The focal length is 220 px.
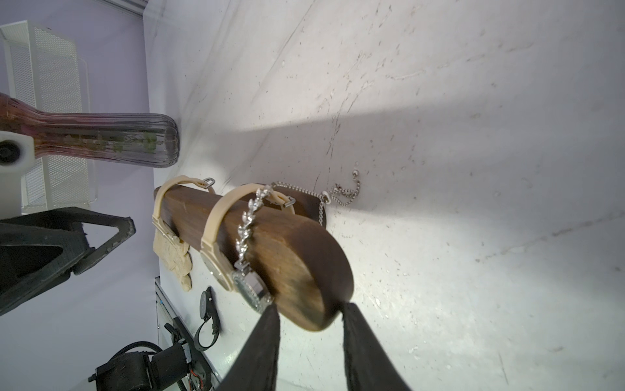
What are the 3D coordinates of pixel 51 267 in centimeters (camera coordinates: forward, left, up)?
(16.9, 19.8, -5.5)

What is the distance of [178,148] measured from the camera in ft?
1.45

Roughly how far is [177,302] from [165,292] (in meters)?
0.11

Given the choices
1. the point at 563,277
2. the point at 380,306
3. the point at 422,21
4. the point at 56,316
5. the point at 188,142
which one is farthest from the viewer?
the point at 56,316

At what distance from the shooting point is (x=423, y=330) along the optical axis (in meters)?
0.14

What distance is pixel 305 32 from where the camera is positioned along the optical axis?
0.635ft

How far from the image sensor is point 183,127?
1.384 feet

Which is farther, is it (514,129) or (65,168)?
(65,168)

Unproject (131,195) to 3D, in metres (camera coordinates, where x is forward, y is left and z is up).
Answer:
(0.622, 0.502, -0.012)

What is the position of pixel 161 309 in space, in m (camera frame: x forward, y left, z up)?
(0.650, 0.436, -0.327)

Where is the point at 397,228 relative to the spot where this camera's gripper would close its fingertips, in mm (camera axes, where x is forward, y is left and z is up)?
(54, -60, 27)

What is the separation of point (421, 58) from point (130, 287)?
2.817 ft

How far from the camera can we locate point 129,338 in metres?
0.66

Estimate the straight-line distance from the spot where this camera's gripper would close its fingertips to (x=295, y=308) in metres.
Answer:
0.008

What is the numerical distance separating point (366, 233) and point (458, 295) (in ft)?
0.21

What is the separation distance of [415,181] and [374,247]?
0.174 feet

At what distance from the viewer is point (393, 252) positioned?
0.15 m

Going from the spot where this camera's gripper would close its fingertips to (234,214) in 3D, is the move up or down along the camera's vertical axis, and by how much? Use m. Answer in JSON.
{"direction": "up", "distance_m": 0.038}

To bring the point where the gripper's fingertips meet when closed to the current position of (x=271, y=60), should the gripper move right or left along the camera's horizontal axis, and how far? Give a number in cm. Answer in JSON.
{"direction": "left", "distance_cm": 3.9}

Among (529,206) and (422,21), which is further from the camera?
(422,21)

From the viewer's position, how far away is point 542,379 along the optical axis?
0.11 m

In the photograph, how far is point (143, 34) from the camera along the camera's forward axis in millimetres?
602

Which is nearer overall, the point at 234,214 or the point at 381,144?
the point at 234,214

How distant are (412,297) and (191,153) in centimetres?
40.2

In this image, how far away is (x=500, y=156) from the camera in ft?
0.36

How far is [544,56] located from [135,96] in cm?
78.8

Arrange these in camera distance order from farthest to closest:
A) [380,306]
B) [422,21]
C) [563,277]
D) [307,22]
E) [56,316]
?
[56,316] → [307,22] → [380,306] → [422,21] → [563,277]
